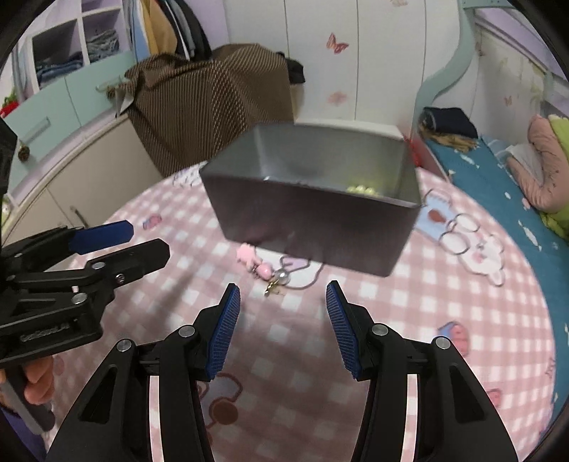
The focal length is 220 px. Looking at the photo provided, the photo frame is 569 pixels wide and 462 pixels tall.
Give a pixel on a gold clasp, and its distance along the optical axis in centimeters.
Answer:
(271, 287), 15.3 centimeters

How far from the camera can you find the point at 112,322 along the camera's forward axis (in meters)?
0.139

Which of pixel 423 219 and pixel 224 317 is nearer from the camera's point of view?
pixel 224 317

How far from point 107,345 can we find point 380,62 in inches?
58.77

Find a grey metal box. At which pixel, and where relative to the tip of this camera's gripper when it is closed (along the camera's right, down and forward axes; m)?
(313,213), offset (0.019, -0.050, 0.000)

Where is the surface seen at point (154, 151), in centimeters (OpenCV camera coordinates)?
(-53.2, -36.4, 77.4)

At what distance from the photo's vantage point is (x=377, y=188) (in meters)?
0.197

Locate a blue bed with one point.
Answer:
(498, 167)

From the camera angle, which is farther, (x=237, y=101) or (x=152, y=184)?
(x=152, y=184)

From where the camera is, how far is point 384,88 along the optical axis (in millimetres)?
980

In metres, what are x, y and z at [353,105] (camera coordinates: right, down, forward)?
(0.446, -0.803, 1.123)

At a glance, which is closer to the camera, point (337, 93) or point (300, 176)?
point (300, 176)

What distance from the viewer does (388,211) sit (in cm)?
10.6

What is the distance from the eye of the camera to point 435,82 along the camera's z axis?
2.628 ft

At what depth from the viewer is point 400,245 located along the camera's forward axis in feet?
0.397

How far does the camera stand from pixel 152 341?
0.425 feet

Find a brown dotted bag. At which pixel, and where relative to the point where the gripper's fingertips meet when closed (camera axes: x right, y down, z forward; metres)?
(213, 100), offset (-0.194, -0.435, 0.401)

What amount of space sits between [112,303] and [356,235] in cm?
21.1

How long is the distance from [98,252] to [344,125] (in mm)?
1283

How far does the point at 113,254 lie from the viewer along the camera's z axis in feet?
0.299

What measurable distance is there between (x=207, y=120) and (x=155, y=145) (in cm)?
31.5
